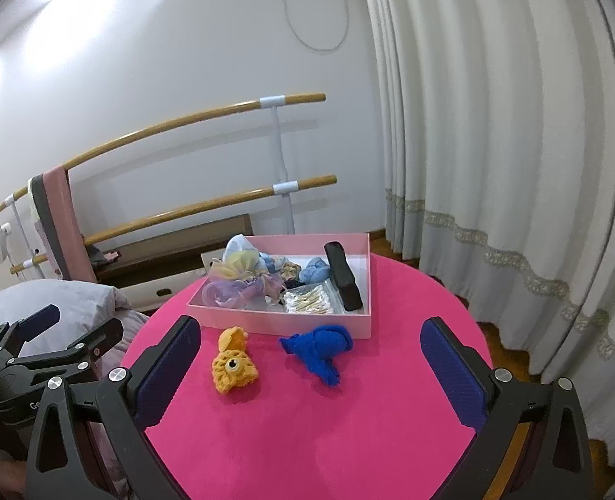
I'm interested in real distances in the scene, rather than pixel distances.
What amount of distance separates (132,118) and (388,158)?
5.455 ft

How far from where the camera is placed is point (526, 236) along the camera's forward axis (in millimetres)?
794

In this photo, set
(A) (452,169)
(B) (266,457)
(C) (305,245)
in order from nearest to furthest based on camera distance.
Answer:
(B) (266,457) < (C) (305,245) < (A) (452,169)

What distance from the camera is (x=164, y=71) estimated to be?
3.704 ft

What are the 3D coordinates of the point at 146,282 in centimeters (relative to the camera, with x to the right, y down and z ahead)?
(-96.1, 20.0, 134.9)

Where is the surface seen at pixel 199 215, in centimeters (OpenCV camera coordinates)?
(-70.0, -22.4, 159.8)

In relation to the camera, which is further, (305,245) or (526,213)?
(526,213)

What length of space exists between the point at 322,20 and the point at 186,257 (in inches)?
68.01

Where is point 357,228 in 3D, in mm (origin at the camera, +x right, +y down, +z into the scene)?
(380, -166, 1994)

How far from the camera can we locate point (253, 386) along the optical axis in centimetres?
30.2

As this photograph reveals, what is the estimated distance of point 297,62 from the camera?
133.1 centimetres

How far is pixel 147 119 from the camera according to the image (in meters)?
1.23

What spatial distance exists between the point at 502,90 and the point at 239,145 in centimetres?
142.6

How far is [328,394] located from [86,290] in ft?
2.51

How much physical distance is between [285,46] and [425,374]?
173.7cm

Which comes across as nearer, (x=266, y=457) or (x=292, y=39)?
(x=266, y=457)

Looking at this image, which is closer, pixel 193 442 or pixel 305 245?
pixel 193 442

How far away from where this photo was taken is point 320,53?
4.366 ft

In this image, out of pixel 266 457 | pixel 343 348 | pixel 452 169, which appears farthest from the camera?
pixel 452 169

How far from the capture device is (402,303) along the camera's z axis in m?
0.40

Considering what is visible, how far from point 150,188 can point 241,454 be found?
64.77 inches

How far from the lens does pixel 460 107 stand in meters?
0.87

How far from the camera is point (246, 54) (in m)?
1.23
